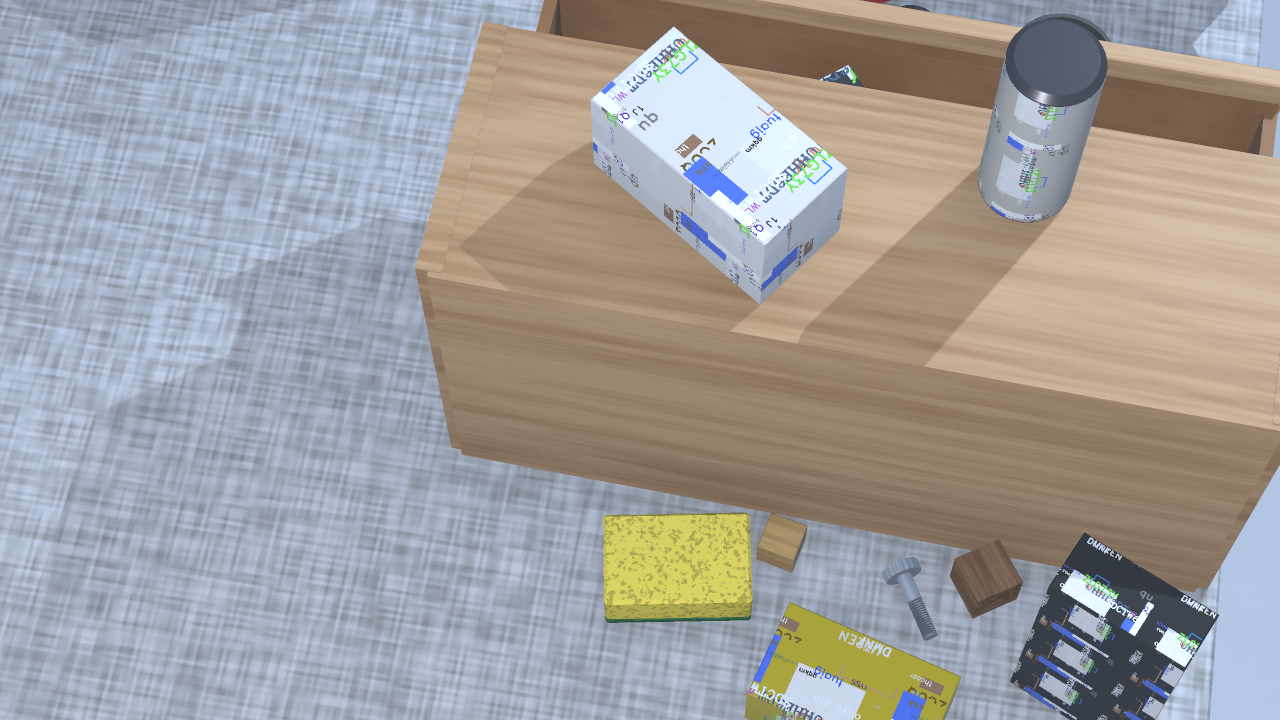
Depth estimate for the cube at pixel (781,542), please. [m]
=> ~1.55 m
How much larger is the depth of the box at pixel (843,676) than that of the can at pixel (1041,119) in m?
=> ~0.20 m
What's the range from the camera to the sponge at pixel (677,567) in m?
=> ~1.53 m
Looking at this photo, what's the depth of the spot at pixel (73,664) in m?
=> ~1.54 m
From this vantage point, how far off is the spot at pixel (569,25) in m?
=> ~1.52 m
